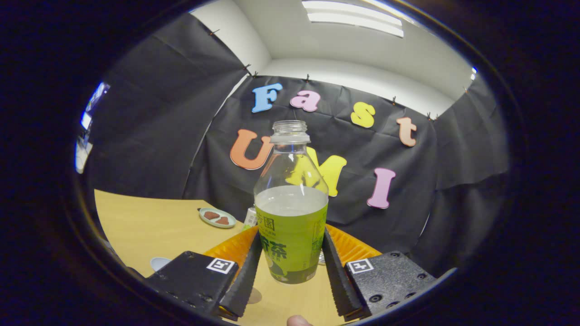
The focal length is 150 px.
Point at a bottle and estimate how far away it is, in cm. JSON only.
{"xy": [291, 189], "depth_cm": 10.3}
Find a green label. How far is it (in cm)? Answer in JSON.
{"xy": [291, 233], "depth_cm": 9.8}
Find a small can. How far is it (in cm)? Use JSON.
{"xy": [250, 222], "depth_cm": 57.5}
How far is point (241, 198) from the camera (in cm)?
85.4
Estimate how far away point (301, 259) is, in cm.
10.4
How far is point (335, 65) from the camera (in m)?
1.25
